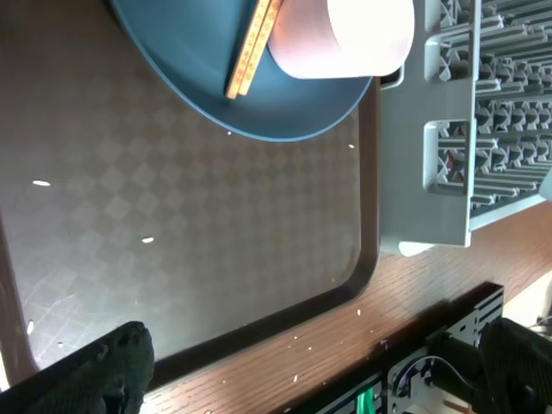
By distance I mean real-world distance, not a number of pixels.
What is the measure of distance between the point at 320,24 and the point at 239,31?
74 millimetres

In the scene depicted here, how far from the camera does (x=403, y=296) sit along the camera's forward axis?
17.05 inches

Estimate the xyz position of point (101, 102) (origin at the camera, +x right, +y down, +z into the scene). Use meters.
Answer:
(-0.100, -0.060, 0.226)

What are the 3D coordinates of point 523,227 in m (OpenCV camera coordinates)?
(0.442, 0.036, 0.621)

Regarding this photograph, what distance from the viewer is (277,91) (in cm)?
28.4

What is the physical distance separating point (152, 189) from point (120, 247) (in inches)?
1.63

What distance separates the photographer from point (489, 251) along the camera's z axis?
1.812 ft

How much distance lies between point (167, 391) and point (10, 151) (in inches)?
7.30

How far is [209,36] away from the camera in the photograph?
253 mm

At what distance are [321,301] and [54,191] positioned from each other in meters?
0.230

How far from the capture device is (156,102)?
24.4 centimetres

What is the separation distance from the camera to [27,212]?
0.700 ft

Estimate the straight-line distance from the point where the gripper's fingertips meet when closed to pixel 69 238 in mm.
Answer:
183

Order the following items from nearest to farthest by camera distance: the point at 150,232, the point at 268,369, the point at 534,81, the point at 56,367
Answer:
the point at 56,367, the point at 150,232, the point at 268,369, the point at 534,81

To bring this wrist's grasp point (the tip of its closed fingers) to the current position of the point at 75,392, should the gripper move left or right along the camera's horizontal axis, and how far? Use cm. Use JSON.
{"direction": "left", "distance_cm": 4.6}

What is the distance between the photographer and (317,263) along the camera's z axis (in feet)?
1.119

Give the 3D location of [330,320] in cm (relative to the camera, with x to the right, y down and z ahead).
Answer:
(5.5, 11.2, 36.7)

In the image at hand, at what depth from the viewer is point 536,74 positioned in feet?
1.719

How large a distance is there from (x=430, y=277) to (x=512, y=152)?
234 millimetres

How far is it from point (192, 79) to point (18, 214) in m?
0.125

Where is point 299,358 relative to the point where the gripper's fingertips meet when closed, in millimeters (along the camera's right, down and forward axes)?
(14, 108, 253)

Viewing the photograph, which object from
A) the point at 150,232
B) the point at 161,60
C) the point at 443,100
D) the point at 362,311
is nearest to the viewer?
the point at 161,60

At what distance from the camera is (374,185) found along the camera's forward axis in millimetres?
354

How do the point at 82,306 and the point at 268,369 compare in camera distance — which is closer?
the point at 82,306

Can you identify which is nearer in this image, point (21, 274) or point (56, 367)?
point (56, 367)

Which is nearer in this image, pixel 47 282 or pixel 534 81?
pixel 47 282

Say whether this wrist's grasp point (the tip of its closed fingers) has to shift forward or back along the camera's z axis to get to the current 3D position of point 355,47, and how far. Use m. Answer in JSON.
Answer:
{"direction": "forward", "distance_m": 0.121}
